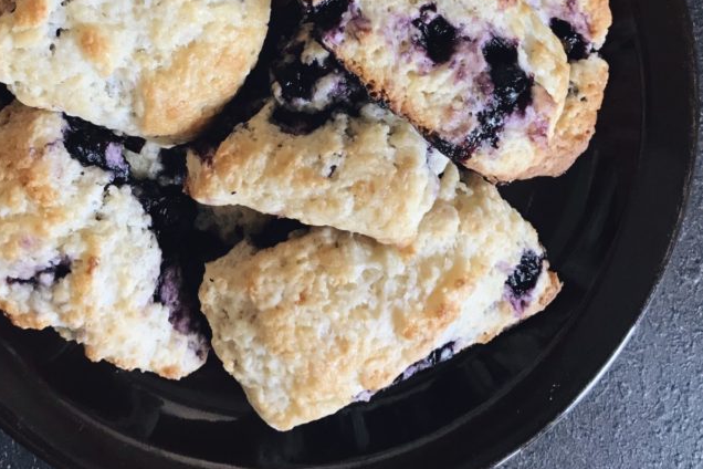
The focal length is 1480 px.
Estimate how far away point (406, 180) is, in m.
0.413
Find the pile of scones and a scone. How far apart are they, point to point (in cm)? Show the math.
Pile of scones: pixel (280, 80), depth ≈ 42.5 cm
Scone: pixel (373, 301), depth ≈ 43.1 cm
Offset in the image plane ≈ 7.0 cm
Depth offset = 43.1 - 42.5 = 0.6 cm
Total distance = √(offset in the image plane² + depth offset²) = √(7.0² + 0.6²) = 7.0 cm
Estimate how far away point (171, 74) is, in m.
0.412
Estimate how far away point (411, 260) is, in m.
0.431
